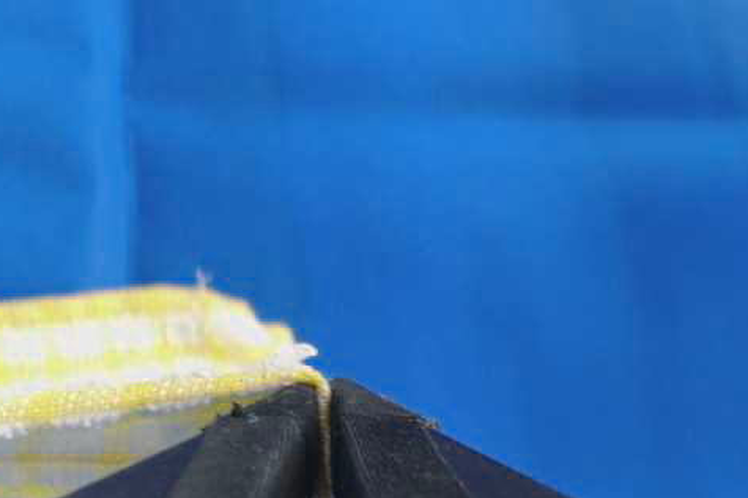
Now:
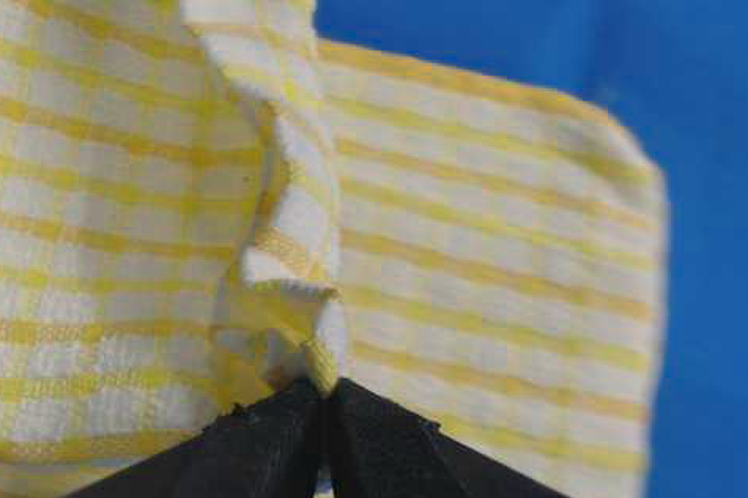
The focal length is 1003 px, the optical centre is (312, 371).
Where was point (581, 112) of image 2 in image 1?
[134, 303]
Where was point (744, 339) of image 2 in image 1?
hidden
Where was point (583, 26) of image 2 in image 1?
[127, 196]
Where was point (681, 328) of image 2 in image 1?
out of view
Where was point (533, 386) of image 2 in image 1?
out of view
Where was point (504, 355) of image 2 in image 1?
out of view
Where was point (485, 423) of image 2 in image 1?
out of view
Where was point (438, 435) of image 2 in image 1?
on the gripper
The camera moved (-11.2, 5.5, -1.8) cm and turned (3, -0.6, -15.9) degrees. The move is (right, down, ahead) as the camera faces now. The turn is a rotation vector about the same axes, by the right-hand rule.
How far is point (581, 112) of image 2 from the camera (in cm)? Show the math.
Match in image 1: (134, 303)
Lens distortion: small
Corrected for the turn = (134, 303) rotated by (-3, 0.6, 15.9) degrees = (163, 311)
Parallax in x = 163 - 581 = -418 px
Pixels from centre = 163 - 312 = -149 px
Depth = (focal length · move right - pixels from centre · move ahead) / parallax = (1003 · (-11.2) - (-149) · (-1.8)) / (-418) = (-11233.6 - 268.2) / (-418) = -11501.8 / (-418) = 27.5 cm
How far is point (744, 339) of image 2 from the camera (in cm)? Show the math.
Match in image 1: hidden, so can't triangulate
Estimated depth ≈ 27.0 cm
